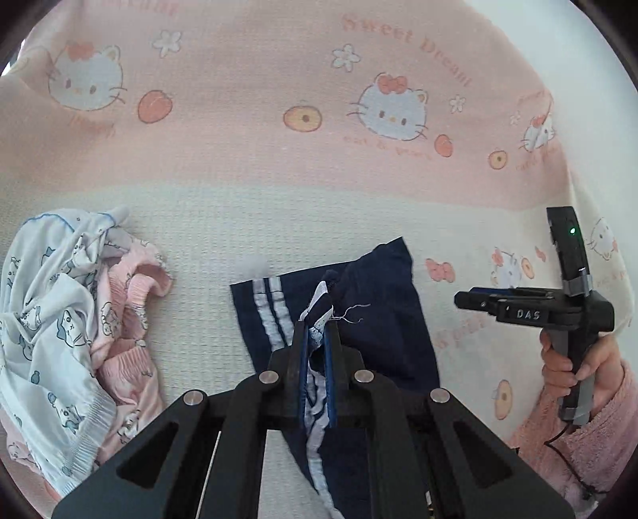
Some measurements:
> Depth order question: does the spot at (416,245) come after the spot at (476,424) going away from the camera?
Yes
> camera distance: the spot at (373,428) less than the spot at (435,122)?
Yes
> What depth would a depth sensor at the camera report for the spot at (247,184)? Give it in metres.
0.31
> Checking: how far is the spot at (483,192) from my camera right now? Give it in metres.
0.50
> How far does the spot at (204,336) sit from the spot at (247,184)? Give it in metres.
0.20
